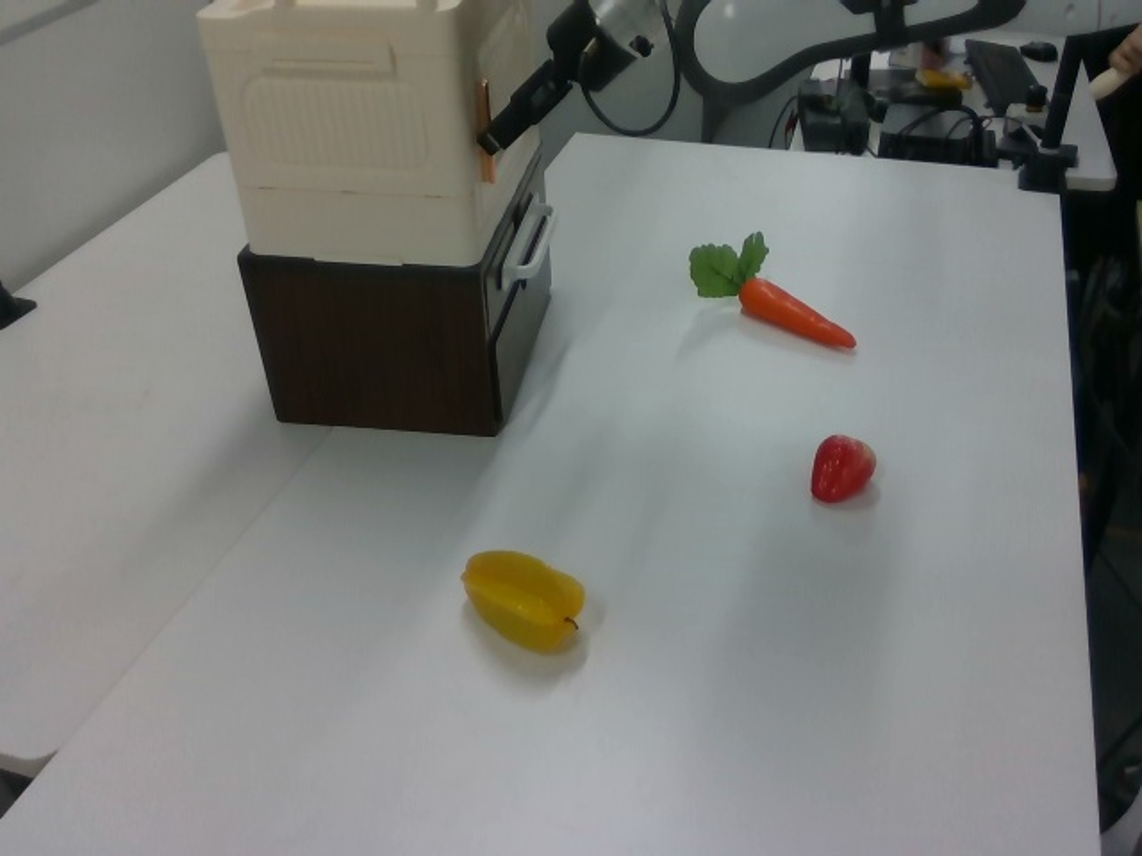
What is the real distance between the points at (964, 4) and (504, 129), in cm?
41.6
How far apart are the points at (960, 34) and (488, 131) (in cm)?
43.9
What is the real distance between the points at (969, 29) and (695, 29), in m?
0.203
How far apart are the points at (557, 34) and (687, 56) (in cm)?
17.1
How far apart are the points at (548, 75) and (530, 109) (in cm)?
3.6
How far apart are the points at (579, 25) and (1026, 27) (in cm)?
37.0
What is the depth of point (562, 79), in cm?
98.8
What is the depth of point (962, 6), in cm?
79.8
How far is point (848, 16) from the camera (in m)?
0.814
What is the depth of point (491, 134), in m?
1.043
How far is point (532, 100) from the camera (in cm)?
97.9
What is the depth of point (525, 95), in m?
0.978
